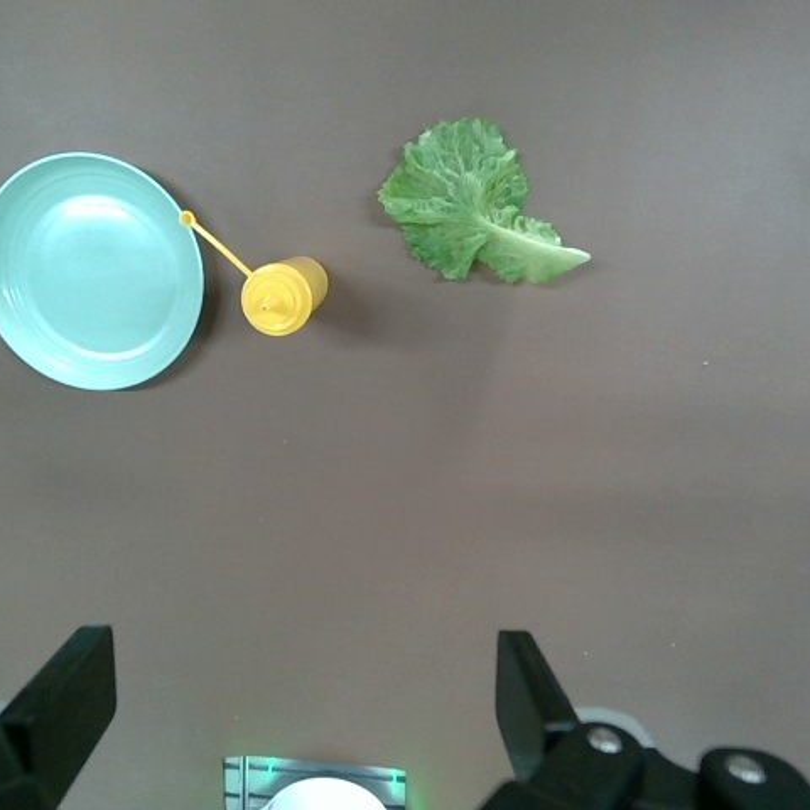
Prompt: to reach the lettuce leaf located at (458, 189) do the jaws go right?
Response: yes

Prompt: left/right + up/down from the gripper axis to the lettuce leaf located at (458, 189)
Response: right 98 mm / up 193 mm

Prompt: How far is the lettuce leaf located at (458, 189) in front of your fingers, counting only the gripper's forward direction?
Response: 387 mm

